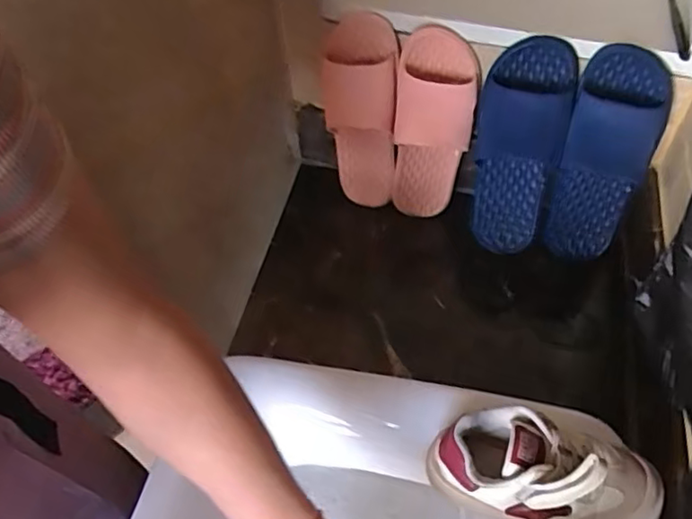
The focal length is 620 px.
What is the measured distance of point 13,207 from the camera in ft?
0.955

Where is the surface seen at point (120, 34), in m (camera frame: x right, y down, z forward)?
(-0.240, -0.240, 0.672)

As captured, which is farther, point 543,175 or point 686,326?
point 543,175

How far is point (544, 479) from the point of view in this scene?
18.57 inches

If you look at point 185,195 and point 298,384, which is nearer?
point 298,384

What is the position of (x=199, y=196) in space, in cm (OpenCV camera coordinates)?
(-21.0, -9.2, 90.2)

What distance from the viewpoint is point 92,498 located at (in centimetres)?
64.6

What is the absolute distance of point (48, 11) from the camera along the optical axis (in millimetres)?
598

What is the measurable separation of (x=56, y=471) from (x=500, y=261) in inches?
22.46

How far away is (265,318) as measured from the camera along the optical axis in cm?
78.4

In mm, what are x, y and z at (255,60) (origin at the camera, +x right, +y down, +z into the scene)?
(-123, -272, 851)

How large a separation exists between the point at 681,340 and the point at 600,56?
0.332 metres

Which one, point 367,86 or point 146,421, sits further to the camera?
point 367,86

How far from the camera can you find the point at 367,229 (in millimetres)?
867

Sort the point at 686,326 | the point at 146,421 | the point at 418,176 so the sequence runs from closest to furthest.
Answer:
1. the point at 146,421
2. the point at 686,326
3. the point at 418,176

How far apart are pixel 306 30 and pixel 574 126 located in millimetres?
355

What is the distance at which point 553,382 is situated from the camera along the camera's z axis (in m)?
0.726

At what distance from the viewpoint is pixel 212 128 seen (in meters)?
0.871

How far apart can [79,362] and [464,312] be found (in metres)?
0.513

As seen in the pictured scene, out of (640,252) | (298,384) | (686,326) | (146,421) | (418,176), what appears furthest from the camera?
(418,176)

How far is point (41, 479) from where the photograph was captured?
534mm

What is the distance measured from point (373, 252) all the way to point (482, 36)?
0.310 meters

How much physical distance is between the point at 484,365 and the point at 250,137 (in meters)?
0.466
